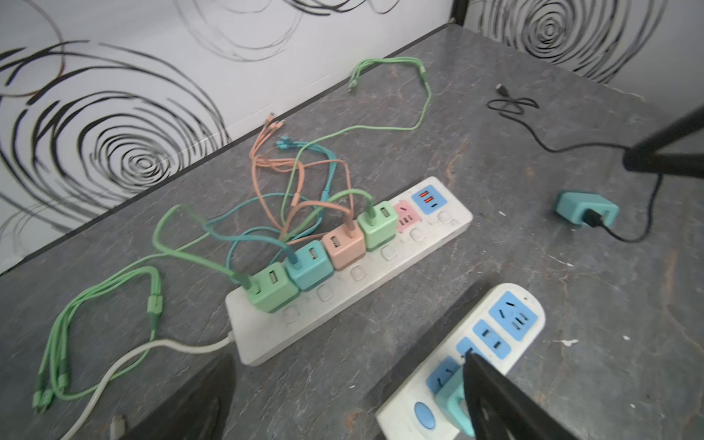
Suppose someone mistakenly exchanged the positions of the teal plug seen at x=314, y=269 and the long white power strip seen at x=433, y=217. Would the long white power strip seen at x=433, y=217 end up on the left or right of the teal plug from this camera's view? left
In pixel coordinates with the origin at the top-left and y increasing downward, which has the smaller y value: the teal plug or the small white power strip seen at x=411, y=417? the teal plug
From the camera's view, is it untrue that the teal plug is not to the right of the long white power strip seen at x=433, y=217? no
